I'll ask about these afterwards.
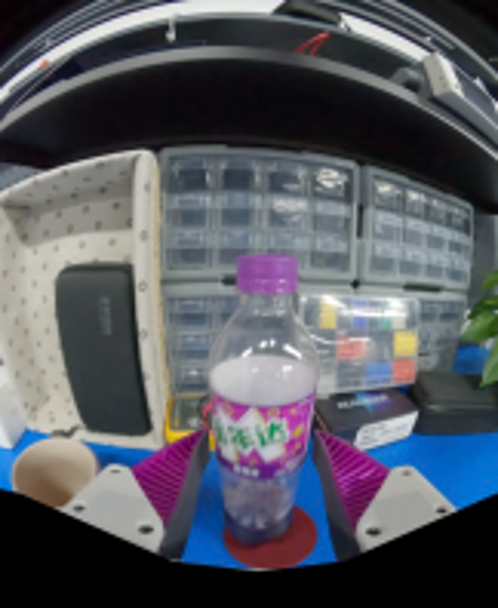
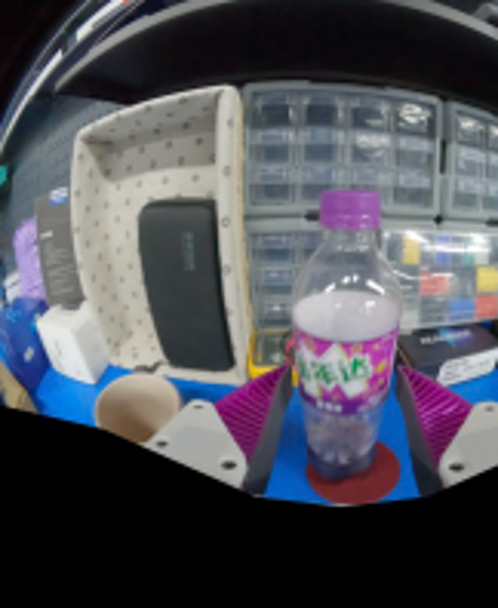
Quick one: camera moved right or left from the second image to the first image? right
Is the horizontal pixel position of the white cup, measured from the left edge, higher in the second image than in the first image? yes
